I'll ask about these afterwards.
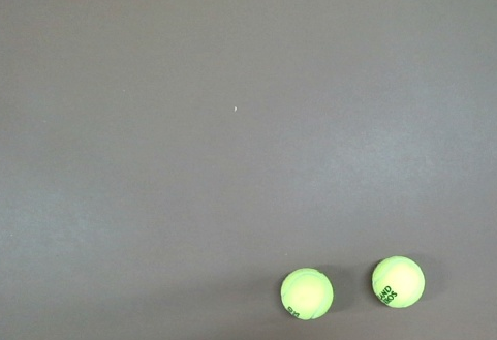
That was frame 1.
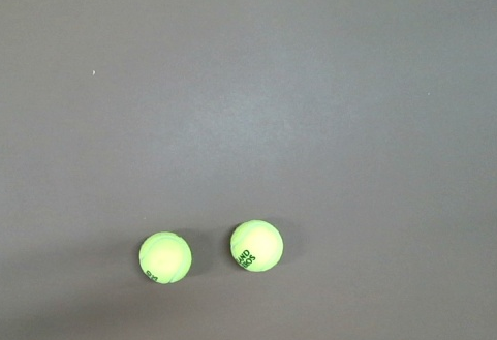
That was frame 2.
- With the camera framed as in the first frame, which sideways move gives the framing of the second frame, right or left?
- right
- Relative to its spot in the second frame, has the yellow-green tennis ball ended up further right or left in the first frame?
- right
